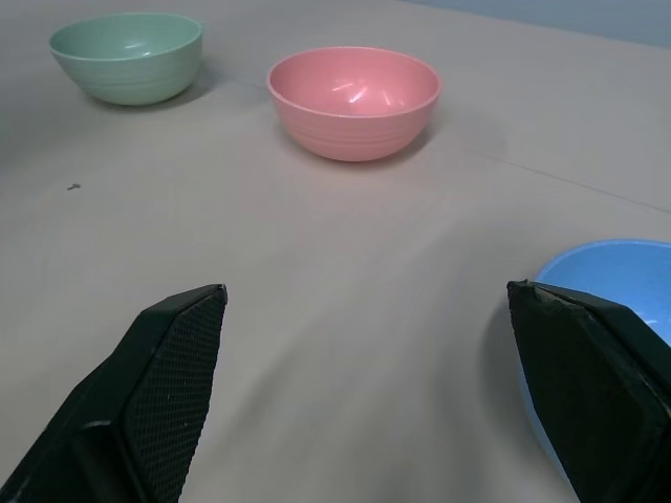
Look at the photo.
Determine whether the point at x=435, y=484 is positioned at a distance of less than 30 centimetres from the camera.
Yes
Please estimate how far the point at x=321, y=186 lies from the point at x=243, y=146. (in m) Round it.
0.08 metres
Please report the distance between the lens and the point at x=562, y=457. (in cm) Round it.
8 centimetres
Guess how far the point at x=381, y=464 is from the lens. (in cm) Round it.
17 centimetres
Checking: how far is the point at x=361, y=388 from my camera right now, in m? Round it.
0.19 metres
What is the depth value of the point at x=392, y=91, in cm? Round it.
35 centimetres
